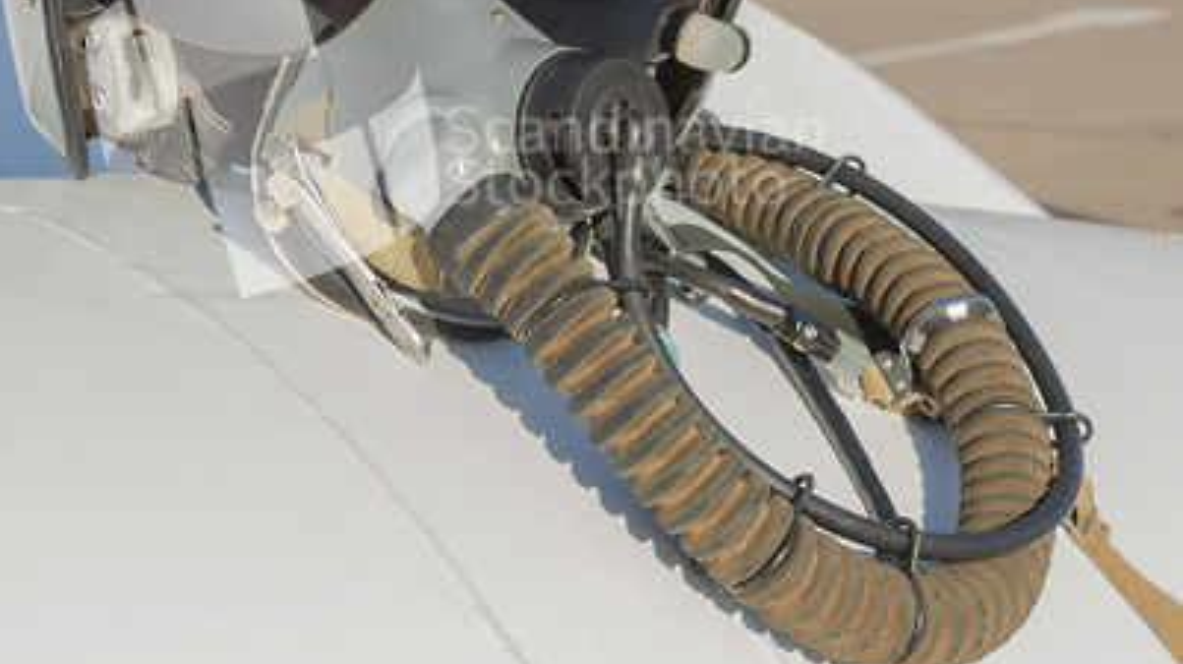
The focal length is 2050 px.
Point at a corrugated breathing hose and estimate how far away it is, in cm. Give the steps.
Pixel: (733, 476)
Edges: (497, 211), (1034, 600)
Apparent span = sqrt((1034 - 497)**2 + (600 - 211)**2) = 663 px
Real span ~ 19.3 cm
Depth = focal length * real span / apparent span = 2050 * 19.3 / 663 = 59.7 cm
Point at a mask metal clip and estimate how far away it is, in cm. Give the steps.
Pixel: (343, 252)
Edges: (281, 169), (426, 361)
Apparent span = sqrt((426 - 281)**2 + (361 - 169)**2) = 241 px
Real span ~ 7.7 cm
Depth = focal length * real span / apparent span = 2050 * 7.7 / 241 = 65.5 cm
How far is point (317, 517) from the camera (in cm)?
57.4
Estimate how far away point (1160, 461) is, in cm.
70.1
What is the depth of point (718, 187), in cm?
77.4
